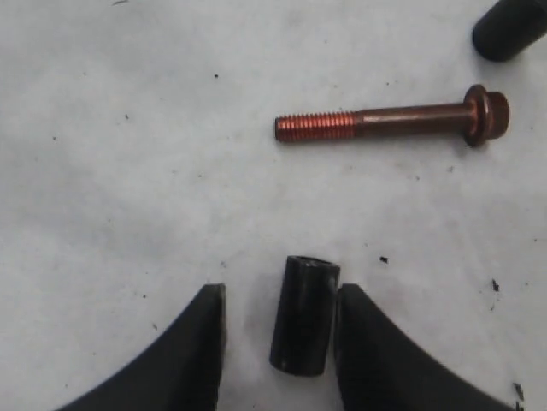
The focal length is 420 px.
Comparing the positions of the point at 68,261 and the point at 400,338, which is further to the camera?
the point at 68,261

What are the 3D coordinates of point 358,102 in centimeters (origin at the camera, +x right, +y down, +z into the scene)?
(2.7, -2.8, 14.0)

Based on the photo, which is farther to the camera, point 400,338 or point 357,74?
point 357,74

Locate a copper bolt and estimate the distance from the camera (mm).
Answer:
(393, 120), 131 mm

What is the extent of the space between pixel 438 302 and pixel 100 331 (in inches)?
4.43

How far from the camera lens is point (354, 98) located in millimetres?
140

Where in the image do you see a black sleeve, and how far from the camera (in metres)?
(305, 316), 0.119 metres

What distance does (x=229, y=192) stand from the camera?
140 mm

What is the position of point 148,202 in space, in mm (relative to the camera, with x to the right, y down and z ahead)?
(-44, 6, 140)

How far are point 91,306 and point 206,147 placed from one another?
6.6 cm

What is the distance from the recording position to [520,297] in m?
0.137

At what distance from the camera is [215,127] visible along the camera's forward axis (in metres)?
0.141

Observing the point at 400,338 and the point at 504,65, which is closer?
the point at 400,338

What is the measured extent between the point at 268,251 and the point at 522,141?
0.300 feet

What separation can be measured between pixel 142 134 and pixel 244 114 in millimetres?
35

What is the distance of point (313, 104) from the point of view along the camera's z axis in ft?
0.459

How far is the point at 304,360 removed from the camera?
120 mm

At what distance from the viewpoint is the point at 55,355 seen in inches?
5.50

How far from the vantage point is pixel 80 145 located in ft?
0.464
